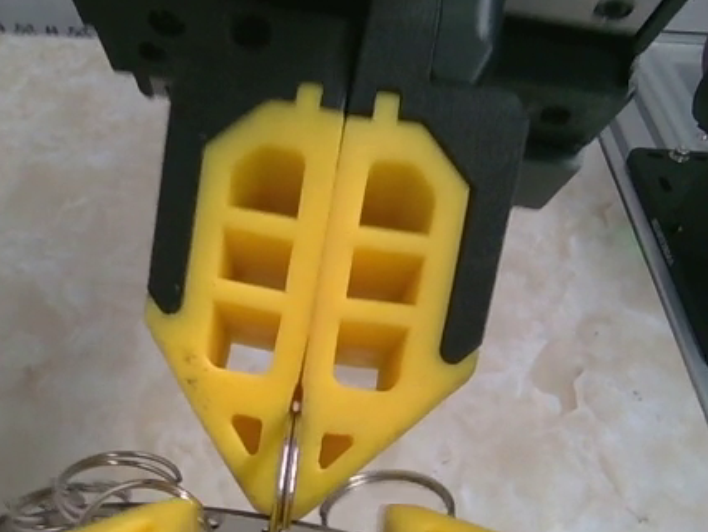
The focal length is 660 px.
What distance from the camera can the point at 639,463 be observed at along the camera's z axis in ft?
1.085

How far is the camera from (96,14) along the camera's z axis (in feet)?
0.375

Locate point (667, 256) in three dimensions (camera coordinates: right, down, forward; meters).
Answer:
(0.200, -0.006, 0.440)

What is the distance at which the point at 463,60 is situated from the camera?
98 mm

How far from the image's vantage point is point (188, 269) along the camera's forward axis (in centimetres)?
9.6

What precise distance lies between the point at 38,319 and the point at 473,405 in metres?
0.249

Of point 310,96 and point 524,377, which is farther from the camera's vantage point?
point 524,377

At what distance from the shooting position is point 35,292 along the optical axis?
37.6cm

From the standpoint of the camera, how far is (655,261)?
1.438 ft

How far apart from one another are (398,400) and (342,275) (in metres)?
0.020

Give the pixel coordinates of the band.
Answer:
(289, 466)

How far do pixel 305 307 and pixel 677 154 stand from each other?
48.1cm

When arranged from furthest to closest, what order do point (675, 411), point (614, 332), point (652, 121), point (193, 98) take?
point (652, 121) → point (614, 332) → point (675, 411) → point (193, 98)

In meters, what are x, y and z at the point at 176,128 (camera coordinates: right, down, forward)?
(-0.026, -0.020, 0.096)

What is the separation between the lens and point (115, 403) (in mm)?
327

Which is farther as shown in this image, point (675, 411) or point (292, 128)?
point (675, 411)

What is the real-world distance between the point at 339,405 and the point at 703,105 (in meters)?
0.360

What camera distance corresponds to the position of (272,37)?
98 mm
